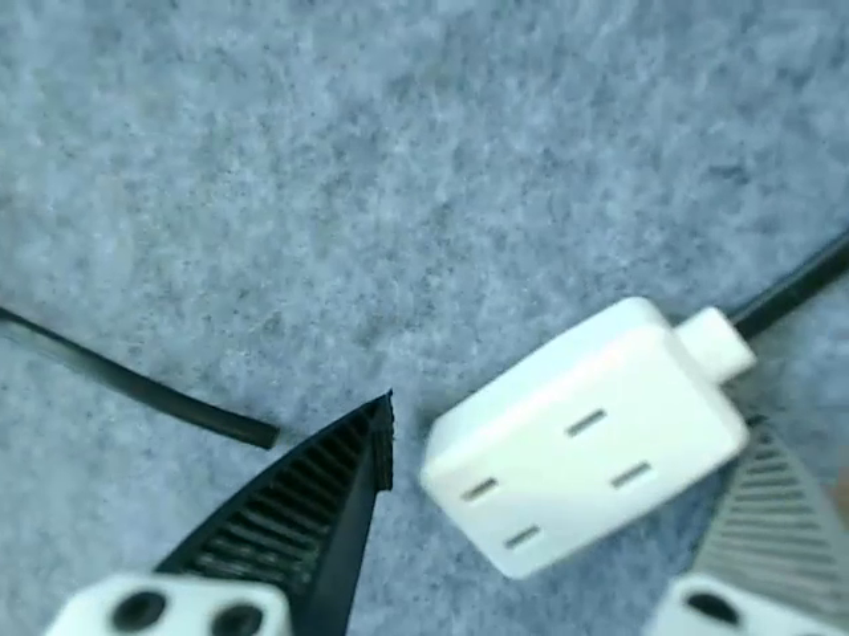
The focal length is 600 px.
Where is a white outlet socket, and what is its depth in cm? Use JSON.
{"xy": [584, 437], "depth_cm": 9.6}
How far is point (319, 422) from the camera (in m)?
0.13
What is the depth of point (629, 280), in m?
0.10
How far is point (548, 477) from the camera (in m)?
0.10
